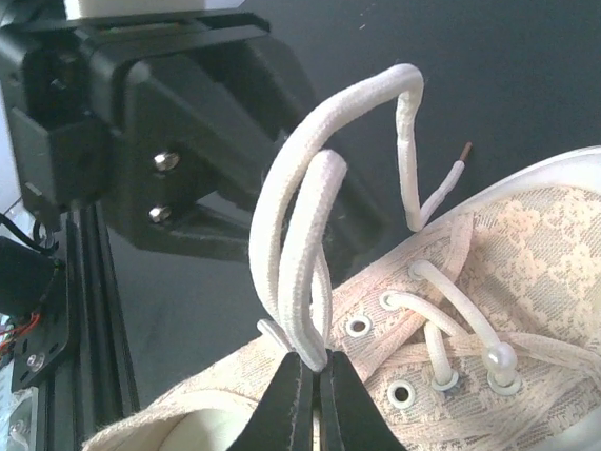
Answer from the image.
Q: From this vantage point, how far off is the sneaker at (519, 260)? Use mm. No need to be exact.
A: 146
Q: Depth to pixel (268, 54), please. Use mm. No need to be exact.
A: 141
Q: So how far away from us is pixel (122, 434) in this picture? Use mm. No need to be exact.
A: 148
Q: I'd like to know the distance between the sneaker at (519, 260) and pixel (85, 15). Use mm. No need to be exact.
A: 162
Q: I'd like the distance from the camera to pixel (589, 32). Use mm. No need to be exact.
A: 224
